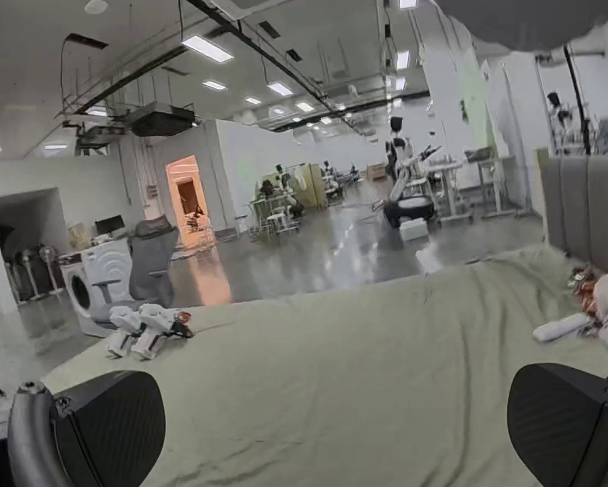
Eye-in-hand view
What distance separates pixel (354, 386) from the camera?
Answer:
0.64 meters
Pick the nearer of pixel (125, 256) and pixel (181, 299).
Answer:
pixel (125, 256)
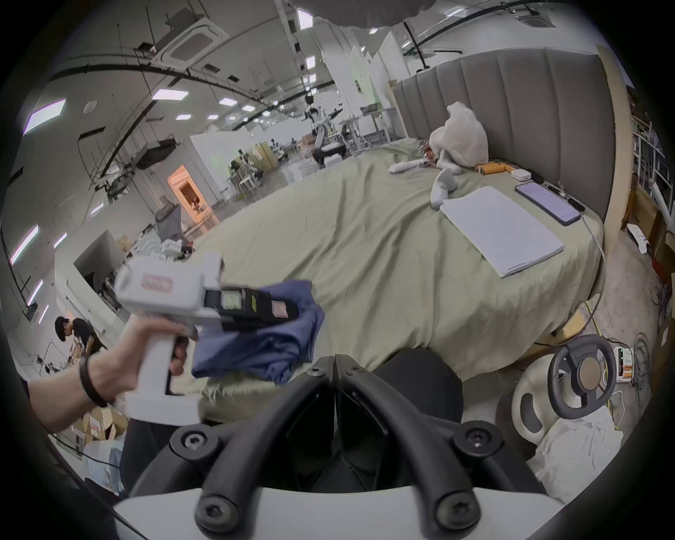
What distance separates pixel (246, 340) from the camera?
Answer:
0.23 meters
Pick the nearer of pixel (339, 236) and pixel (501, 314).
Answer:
pixel (501, 314)
